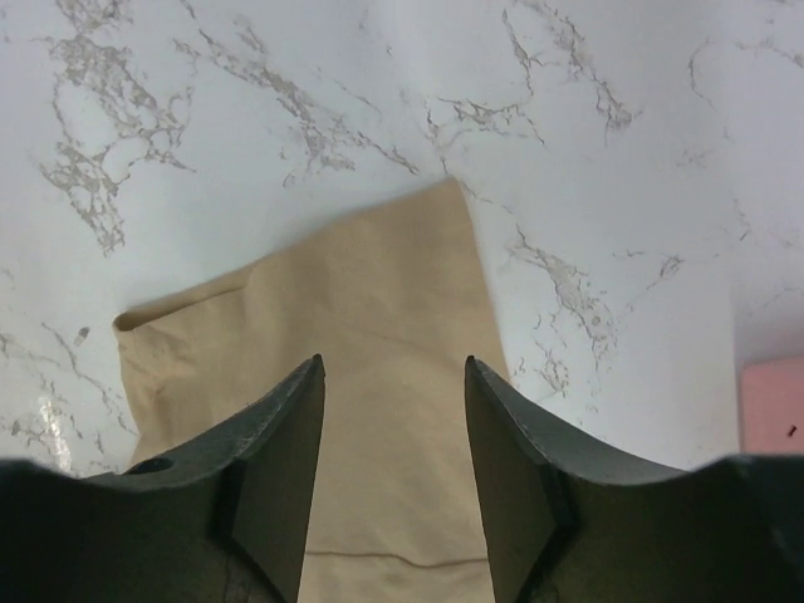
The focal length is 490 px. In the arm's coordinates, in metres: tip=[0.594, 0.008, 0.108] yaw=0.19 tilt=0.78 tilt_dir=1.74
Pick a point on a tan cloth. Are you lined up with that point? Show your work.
Tan cloth: at (381, 294)
Where the gripper would land if it went straight down: (391, 332)
Offset right in the picture ≈ -0.005 m
Offset up in the picture ≈ 0.018 m
Picture right, in the arm's axes = (cos(yaw), sin(yaw)) = (cos(0.19), sin(0.19)) = (0.982, 0.189)
Picture up, in the arm's axes = (-sin(yaw), cos(yaw)) = (-0.189, 0.982)
Move = offset right × picture right + offset up × picture up = -0.005 × (0.982, 0.189) + 0.018 × (-0.189, 0.982) = (-0.008, 0.017) m
Goal = tip + move = (0.594, 0.008) + (-0.008, 0.017) = (0.586, 0.025) m
Distance to move = √((-0.008)² + 0.017²) = 0.019 m
Lined up (within 0.02 m)? 0.019 < 0.02, so yes
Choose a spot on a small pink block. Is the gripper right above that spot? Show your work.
Small pink block: at (771, 388)
Where the gripper would land if it went straight down: (391, 332)
Offset right in the picture ≈ 0.171 m
Offset up in the picture ≈ -0.025 m
Picture right, in the arm's axes = (cos(yaw), sin(yaw)) = (cos(0.19), sin(0.19)) = (0.982, 0.189)
Picture up, in the arm's axes = (-sin(yaw), cos(yaw)) = (-0.189, 0.982)
Move = offset right × picture right + offset up × picture up = 0.171 × (0.982, 0.189) + (-0.025) × (-0.189, 0.982) = (0.173, 0.008) m
Goal = tip + move = (0.594, 0.008) + (0.173, 0.008) = (0.767, 0.016) m
Distance to move = √(0.173² + 0.008²) = 0.173 m
Lined up (within 0.02 m)? 0.173 ≥ 0.02, so no
